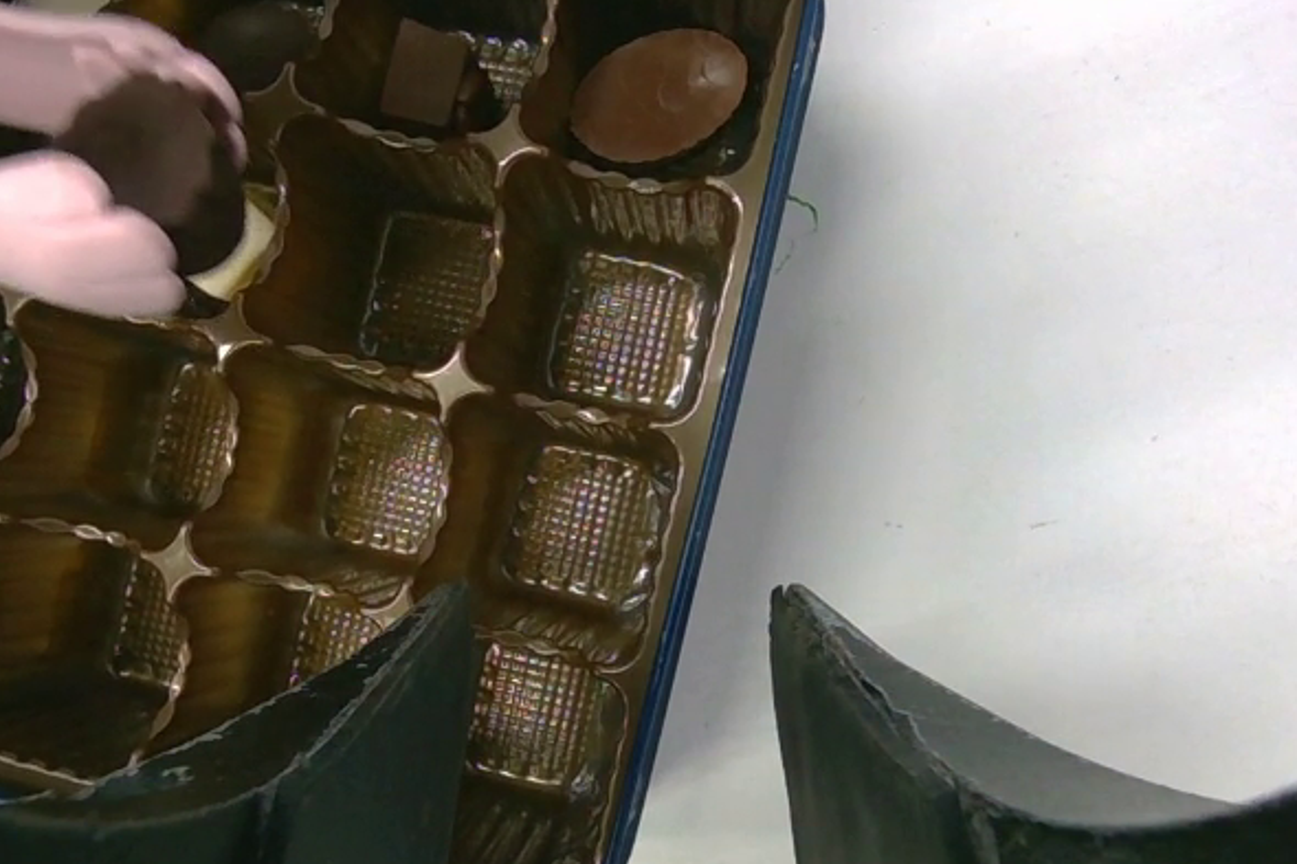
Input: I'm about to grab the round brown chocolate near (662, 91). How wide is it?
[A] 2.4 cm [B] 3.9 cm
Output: A
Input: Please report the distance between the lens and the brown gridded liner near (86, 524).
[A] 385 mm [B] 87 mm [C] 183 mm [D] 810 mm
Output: C
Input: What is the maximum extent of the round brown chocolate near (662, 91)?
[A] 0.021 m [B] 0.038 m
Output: B
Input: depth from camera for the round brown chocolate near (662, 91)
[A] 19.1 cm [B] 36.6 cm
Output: A
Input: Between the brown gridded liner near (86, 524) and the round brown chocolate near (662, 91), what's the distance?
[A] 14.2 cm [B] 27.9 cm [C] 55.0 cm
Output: A
